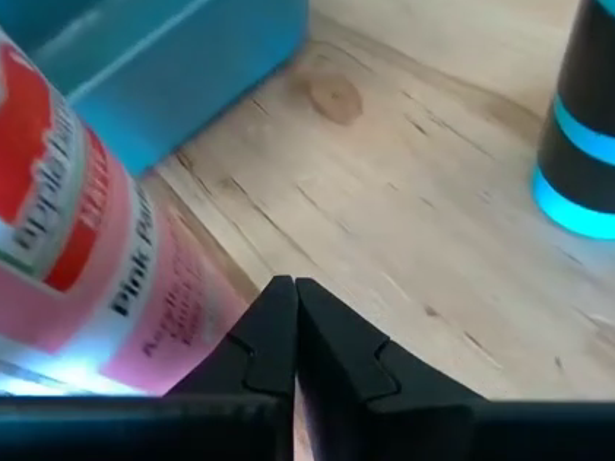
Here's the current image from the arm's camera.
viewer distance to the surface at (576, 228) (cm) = 13
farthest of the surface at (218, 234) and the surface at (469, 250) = surface at (218, 234)
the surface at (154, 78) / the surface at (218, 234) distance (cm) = 5
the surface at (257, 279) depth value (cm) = 14
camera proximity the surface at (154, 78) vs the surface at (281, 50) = surface at (154, 78)
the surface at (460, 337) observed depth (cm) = 12
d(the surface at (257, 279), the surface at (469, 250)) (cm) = 6
